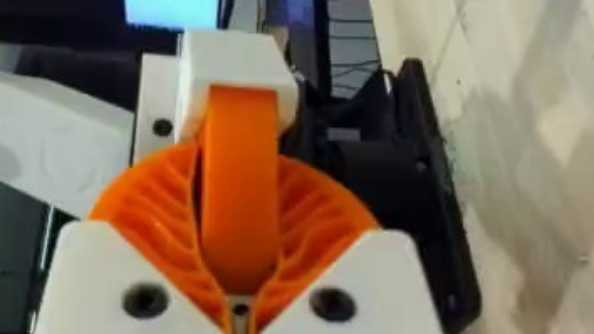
The camera's distance to pixel column 7, row 19 comes out to 314 centimeters.
Pixel column 546, row 118 lies at roughly 32 centimeters from the camera.
As for pixel column 541, row 47 and pixel column 252, row 141, the farther away is pixel column 541, row 47.
The distance from the camera to pixel column 468, row 114 is 40 centimeters.
Of pixel column 420, row 207 and pixel column 510, row 215, the lower depth value goes to pixel column 510, row 215.
